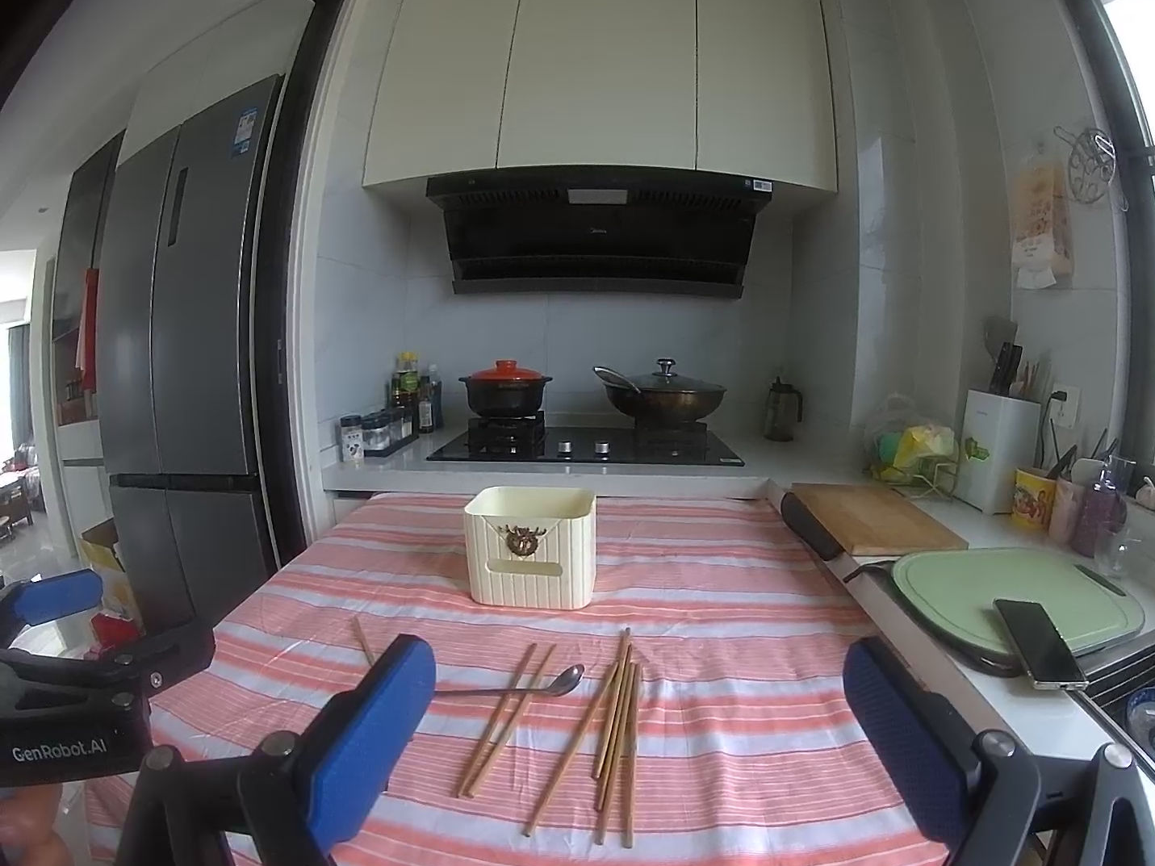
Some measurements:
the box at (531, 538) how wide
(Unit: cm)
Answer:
16.3 cm
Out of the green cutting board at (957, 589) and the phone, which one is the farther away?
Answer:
the green cutting board
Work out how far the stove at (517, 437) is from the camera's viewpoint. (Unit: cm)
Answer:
126.6 cm
